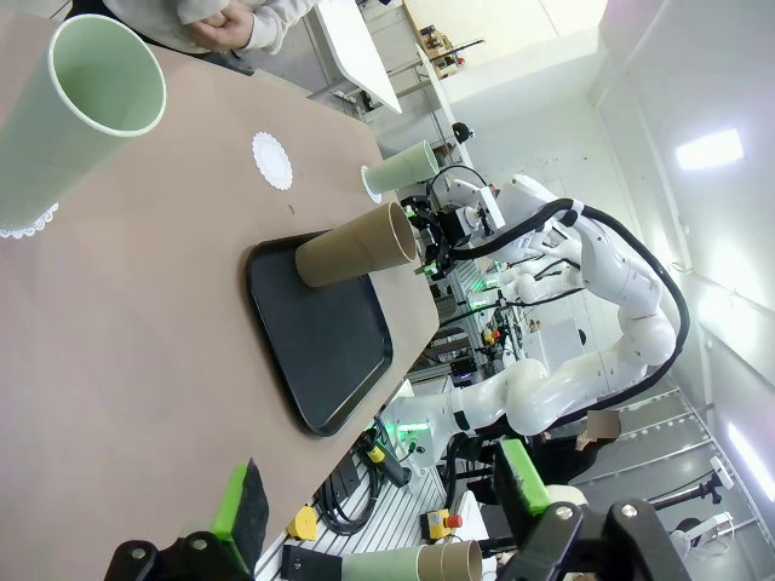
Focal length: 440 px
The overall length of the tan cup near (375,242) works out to 6.6 inches.
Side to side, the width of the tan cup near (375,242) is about 2.8 inches.
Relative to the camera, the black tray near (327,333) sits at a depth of 25.2 inches.
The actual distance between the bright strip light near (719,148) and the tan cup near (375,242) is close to 125.9 inches.
